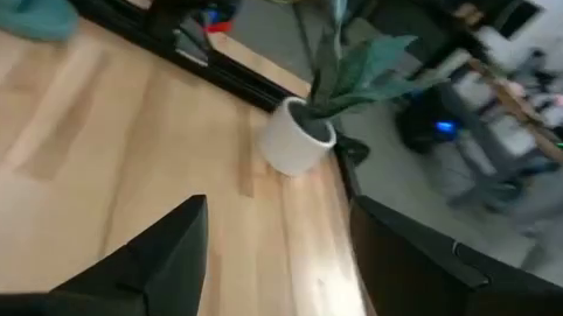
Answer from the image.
pixel [506, 91] camera distance (m) ... 3.23
pixel [108, 230] depth (m) ... 0.34
pixel [516, 169] observed depth (m) ... 3.12
pixel [373, 29] camera range (m) ... 5.16
camera-to-pixel [390, 12] distance (m) ... 5.00
which farther pixel [431, 62] vs pixel [238, 243] ... pixel [431, 62]
est. distance pixel [238, 243] to pixel [506, 91] (m) ... 3.44
